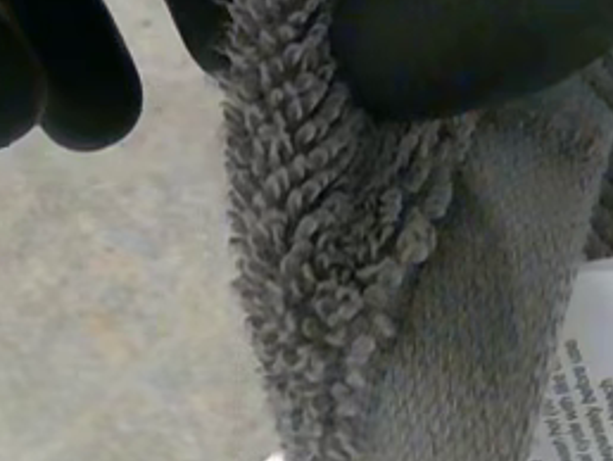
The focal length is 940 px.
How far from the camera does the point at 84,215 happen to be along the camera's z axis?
698mm

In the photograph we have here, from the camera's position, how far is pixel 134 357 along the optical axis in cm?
71.3

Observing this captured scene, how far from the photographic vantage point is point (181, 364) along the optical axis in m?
0.721

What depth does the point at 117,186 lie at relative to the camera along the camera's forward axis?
2.305 ft

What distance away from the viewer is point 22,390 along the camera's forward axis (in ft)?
2.282

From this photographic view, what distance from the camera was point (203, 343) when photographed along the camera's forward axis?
72.4cm

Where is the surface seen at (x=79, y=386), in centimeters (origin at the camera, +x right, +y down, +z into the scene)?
(-17.2, 11.7, 70.5)

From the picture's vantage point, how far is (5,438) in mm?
695

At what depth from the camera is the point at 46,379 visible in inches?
27.53

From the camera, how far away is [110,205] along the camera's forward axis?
0.702m
